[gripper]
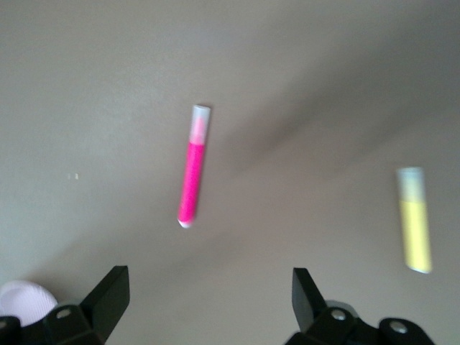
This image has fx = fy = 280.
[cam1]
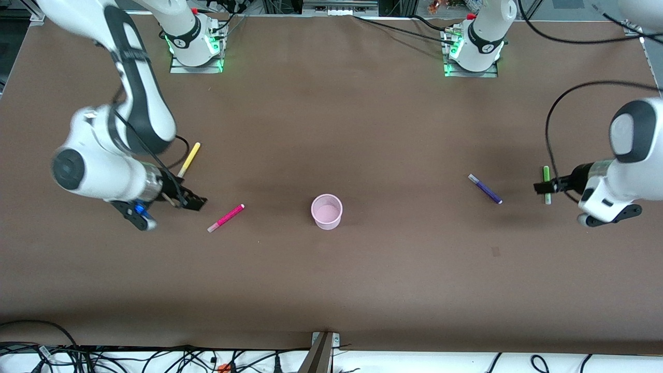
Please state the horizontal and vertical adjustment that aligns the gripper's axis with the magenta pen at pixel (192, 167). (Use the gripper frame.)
left by 2.9cm / up by 5.1cm
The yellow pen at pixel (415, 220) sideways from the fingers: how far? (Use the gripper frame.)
right by 21.4cm
